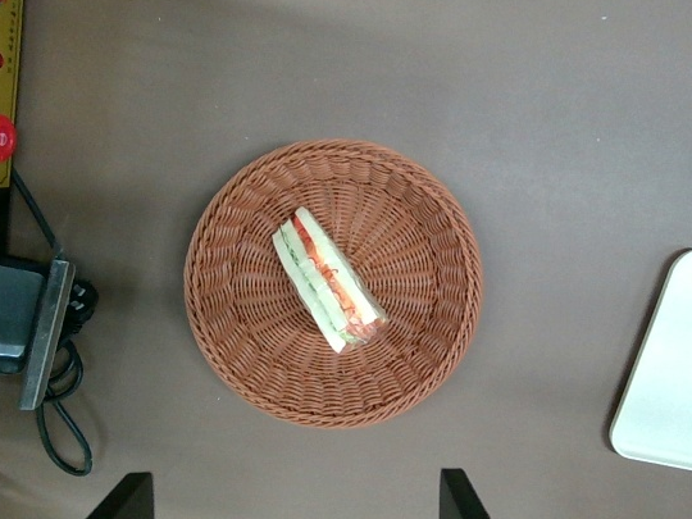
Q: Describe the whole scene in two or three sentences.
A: A wrapped sandwich lies in a reddish-brown wicker basket on a plain grey surface. On the left are a yellow box with a red button, some dark and metal equipment and a black cable, and a white object with rounded corners is partly visible on the right. Two dark gripper fingers show at the bottom edge.
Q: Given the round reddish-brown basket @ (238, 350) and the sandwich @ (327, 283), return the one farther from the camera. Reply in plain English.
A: Probably the round reddish-brown basket.
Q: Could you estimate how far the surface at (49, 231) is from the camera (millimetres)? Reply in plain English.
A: Close to 529 millimetres.
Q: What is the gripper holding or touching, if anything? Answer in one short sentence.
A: The gripper isn't holding or touching anything.
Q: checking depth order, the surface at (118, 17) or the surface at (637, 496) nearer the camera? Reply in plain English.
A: It's the surface at (118, 17).
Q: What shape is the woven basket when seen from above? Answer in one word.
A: Round
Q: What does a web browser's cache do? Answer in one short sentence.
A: It stores copies of web files so that pages load faster on later visits.
